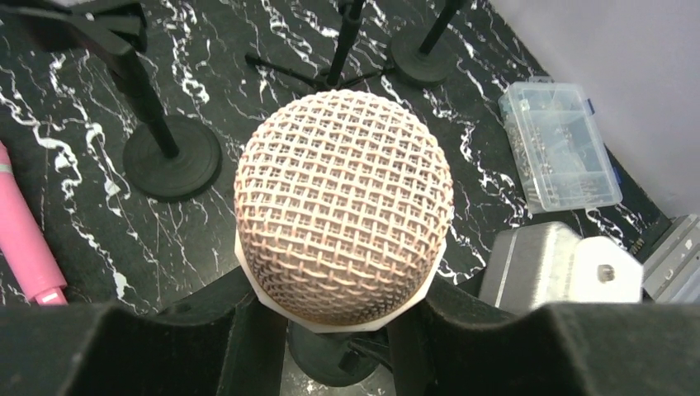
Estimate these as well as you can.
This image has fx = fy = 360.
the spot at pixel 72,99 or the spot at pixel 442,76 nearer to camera the spot at pixel 72,99
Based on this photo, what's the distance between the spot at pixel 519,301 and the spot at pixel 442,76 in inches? 19.6 in
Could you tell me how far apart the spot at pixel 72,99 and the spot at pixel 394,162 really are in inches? 19.6 in
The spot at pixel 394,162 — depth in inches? 2.9 in
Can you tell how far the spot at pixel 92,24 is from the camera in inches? 8.5 in
